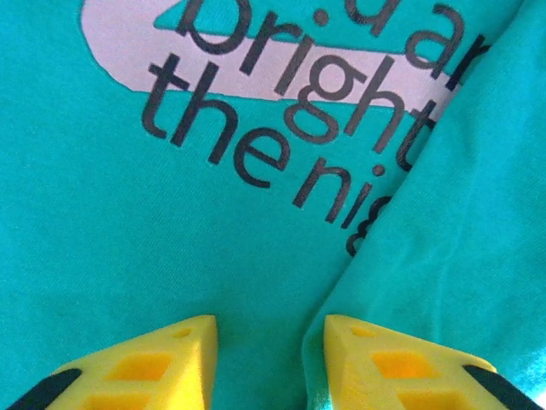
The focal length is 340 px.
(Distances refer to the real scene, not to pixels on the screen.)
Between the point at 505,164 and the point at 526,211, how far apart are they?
0.57 inches

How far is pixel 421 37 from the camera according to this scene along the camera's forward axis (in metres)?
0.073

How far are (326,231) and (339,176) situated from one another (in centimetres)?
1.4

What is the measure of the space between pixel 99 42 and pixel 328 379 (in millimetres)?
97

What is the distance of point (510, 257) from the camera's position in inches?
3.48

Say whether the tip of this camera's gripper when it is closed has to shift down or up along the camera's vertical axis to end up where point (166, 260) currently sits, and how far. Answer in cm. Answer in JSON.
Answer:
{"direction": "up", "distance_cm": 2.2}

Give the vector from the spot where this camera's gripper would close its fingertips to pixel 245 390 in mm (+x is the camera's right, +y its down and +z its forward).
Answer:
(-8, 19, 5)

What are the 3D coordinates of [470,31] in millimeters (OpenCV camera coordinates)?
(45, -39, 74)

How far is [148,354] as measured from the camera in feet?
0.229

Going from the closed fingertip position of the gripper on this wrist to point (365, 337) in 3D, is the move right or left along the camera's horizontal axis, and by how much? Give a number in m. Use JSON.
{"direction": "right", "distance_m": 0.021}

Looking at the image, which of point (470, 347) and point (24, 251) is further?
point (470, 347)

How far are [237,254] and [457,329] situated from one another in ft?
0.222

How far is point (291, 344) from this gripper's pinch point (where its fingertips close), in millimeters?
7

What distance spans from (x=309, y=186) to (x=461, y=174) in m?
0.037

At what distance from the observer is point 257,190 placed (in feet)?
0.260

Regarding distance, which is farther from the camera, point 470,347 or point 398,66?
point 470,347

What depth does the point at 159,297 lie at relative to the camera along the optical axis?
0.084 m

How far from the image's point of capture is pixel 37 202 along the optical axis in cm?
7.3

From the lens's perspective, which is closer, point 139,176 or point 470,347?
point 139,176

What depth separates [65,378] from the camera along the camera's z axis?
60mm

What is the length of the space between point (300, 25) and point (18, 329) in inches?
3.84

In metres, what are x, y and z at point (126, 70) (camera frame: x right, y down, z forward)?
(-0.029, -0.027, 0.067)

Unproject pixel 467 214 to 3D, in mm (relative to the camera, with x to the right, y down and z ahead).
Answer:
(50, 2, 84)

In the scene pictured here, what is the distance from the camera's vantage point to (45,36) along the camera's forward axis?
0.064 metres

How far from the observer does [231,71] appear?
0.070 metres
